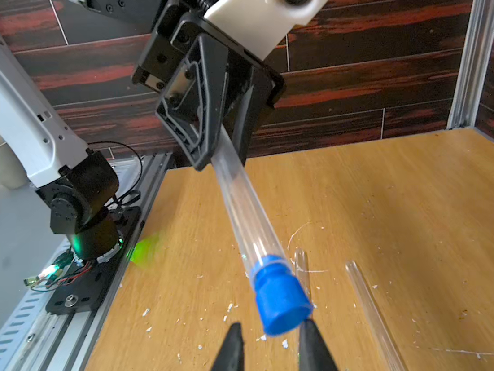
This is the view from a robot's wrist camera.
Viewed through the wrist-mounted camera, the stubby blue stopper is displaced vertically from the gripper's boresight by 0.01 m up.
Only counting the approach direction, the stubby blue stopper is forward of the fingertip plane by 0.01 m.
